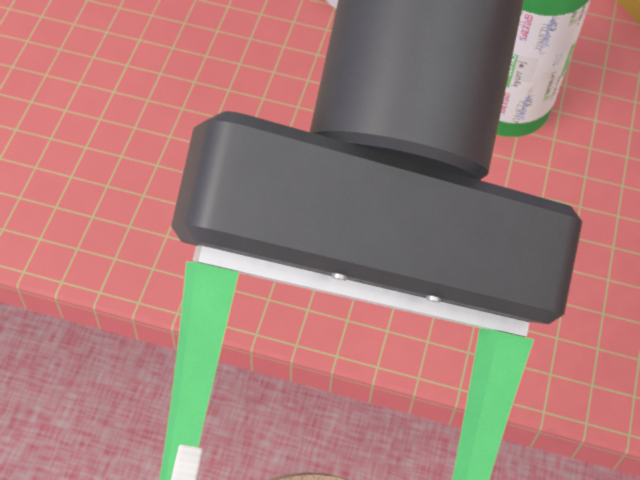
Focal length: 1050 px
Pick the nearer of pixel <323, 375> and pixel <336, 141>. Reply in plain English. Looking at pixel <323, 375> and pixel <336, 141>, the camera sits closer to pixel <336, 141>.
Is pixel <229, 247> further back in the scene than pixel <325, 451>? (yes/no) No
Where along the depth axis is pixel <349, 189>, counting from the camera? Reply in plain English. Pixel <349, 189> sits 13.0 inches from the camera.
Which is at a greater distance from the camera, pixel <252, 281> or pixel <392, 274>? Reply in plain English. Comparing how far pixel <252, 281> and pixel <392, 274> are from the camera, the farther is pixel <252, 281>.
How far is pixel <349, 189> from pixel <252, 281>? Reply in plain English. From pixel <349, 189> to pixel <252, 281> it is 11.8 inches.
Distance of pixel <392, 274> relative to pixel <325, 451>? Reply in plain English. From pixel <325, 451> to pixel <392, 274> it is 44.3 inches.
